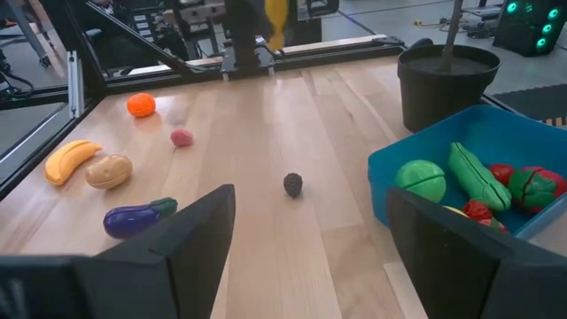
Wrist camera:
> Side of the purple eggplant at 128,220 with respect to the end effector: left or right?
left
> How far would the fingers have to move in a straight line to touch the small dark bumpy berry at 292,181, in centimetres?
23.0
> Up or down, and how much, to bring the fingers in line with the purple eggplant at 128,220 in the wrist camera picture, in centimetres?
down by 11.2
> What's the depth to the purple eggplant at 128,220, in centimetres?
30.3
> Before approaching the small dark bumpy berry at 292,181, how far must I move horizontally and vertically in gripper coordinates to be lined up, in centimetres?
right by 0.1, down by 8.9
